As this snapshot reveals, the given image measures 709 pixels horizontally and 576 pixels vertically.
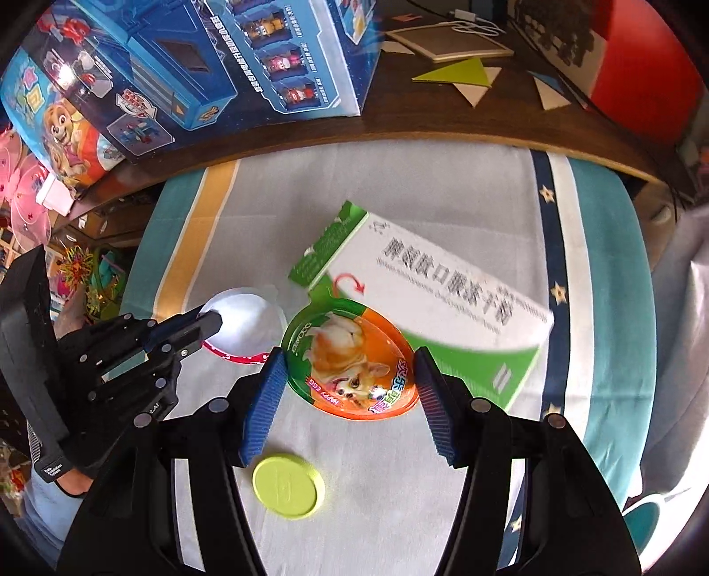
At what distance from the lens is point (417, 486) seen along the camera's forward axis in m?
0.144

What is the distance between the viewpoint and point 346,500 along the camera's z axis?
150mm

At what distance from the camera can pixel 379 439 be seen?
0.529 feet

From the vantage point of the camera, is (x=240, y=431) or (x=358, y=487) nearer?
(x=240, y=431)

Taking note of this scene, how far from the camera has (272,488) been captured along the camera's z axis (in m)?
0.154

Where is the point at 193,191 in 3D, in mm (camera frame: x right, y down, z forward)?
(-194, -116, 281)

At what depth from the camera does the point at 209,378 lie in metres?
0.203

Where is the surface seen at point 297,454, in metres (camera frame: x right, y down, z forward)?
(-0.039, 0.124, 0.169)

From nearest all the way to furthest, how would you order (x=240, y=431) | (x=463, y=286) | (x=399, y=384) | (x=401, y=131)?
(x=240, y=431) → (x=399, y=384) → (x=463, y=286) → (x=401, y=131)

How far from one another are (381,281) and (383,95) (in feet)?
0.686

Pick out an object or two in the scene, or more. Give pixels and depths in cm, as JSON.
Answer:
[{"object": "yellow-green round disc", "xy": [288, 488], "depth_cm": 15.2}]

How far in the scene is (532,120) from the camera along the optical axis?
0.614 feet

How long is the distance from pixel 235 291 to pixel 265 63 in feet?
0.645

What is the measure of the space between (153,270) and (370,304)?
0.263 meters

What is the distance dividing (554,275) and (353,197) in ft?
0.575

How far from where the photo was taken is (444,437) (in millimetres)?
68

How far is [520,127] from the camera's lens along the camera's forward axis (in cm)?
18.8

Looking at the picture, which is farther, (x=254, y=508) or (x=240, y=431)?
(x=254, y=508)
